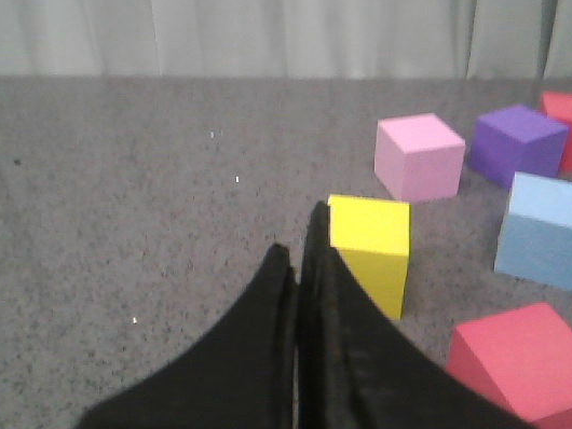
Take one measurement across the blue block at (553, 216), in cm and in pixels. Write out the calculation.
Real span ≈ 8.0 cm
Edge pixels: (537, 281), (562, 181)
Span in the image = √((562 - 537)² + (281 - 181)²) = 103 px
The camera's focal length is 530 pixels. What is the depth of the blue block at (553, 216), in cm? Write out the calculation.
Depth = focal length × real span / span in the image = 530 × 8.0 / 103 = 41.2 cm
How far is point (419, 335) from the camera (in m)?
0.363
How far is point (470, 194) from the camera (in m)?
0.506
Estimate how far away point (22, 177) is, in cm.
53.5
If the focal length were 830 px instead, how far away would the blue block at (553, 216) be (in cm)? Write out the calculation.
Depth = focal length × real span / span in the image = 830 × 8.0 / 103 = 64.5 cm
